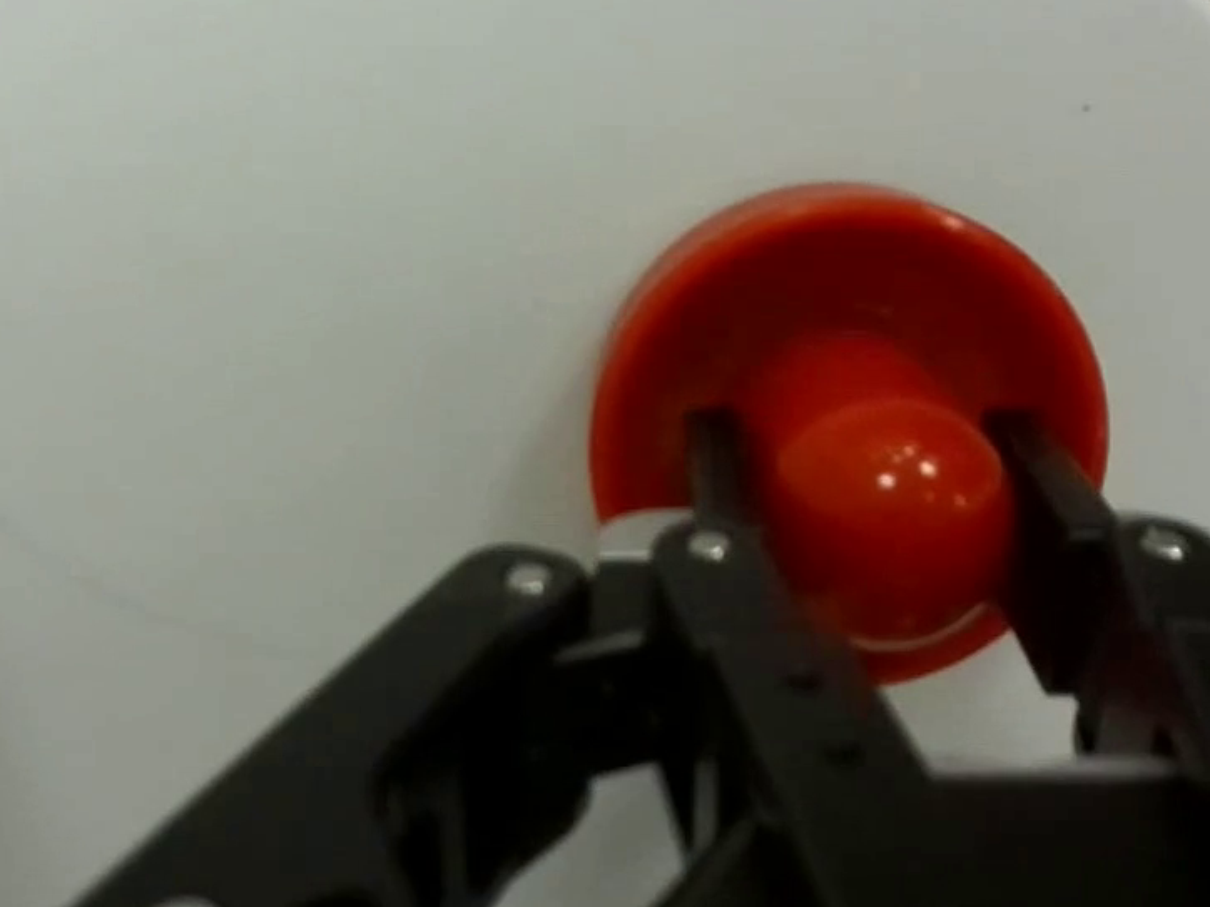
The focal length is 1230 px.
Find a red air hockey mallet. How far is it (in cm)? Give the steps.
Pixel: (846, 316)
Edge pixels: (638, 283), (1014, 501)
Span in the image = √((1014 - 638)² + (501 - 283)²) = 435 px
Actual span ≈ 6.0 cm
Distance = focal length × actual span / span in the image = 1230 × 6.0 / 435 = 17.0 cm
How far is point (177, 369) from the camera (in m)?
0.19
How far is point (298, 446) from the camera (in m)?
0.19
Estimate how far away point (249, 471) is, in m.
0.19
